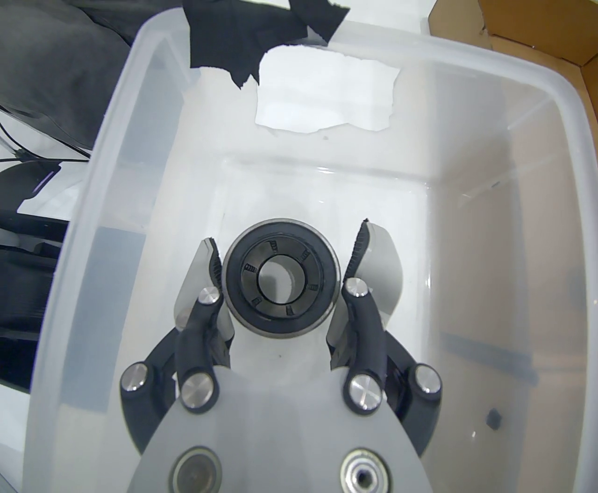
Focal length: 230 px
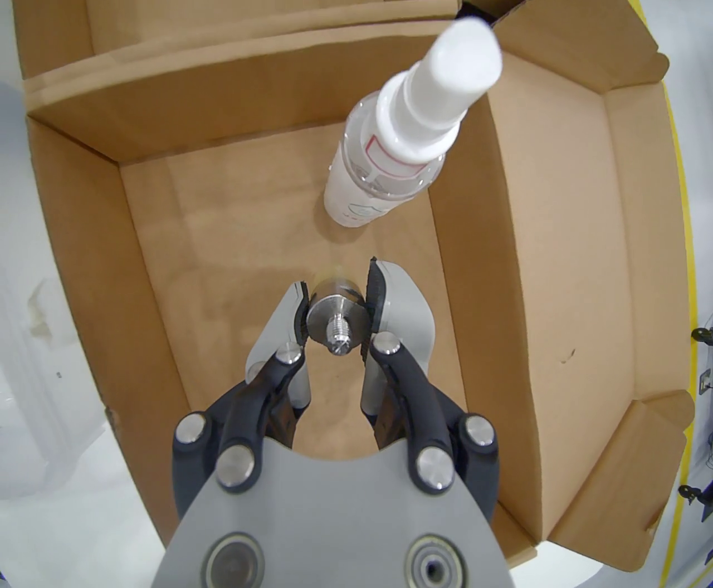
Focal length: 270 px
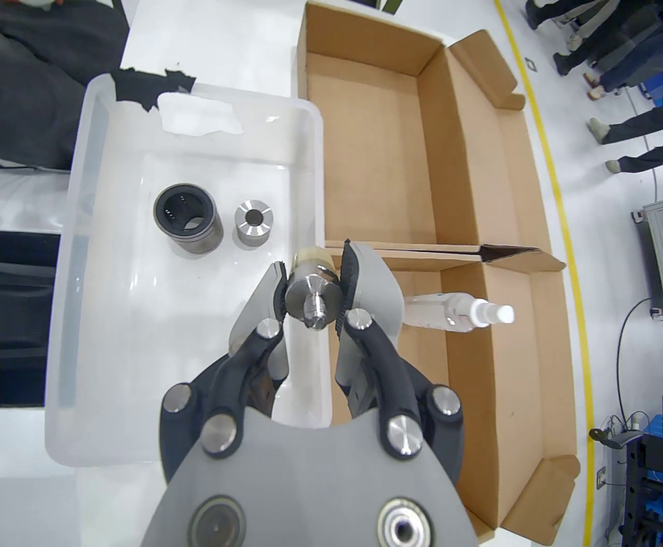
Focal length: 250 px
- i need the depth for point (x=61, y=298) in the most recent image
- Approximately 6.4 inches
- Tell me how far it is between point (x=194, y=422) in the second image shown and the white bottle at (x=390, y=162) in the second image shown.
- Approximately 3.7 inches
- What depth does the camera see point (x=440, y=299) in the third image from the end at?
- Approximately 6.1 inches
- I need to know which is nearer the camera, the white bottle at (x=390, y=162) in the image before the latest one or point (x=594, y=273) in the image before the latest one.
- The white bottle at (x=390, y=162) in the image before the latest one
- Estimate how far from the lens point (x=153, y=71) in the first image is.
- Approximately 3.6 inches
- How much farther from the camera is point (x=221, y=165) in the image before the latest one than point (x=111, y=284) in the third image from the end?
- 3.6 inches
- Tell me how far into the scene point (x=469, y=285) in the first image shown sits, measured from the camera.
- Approximately 5.2 inches
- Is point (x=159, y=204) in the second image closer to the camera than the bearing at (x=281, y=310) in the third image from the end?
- No
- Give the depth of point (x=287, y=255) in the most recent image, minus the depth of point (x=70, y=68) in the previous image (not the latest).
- 8.1 inches
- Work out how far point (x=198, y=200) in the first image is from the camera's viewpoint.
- Approximately 6.9 inches
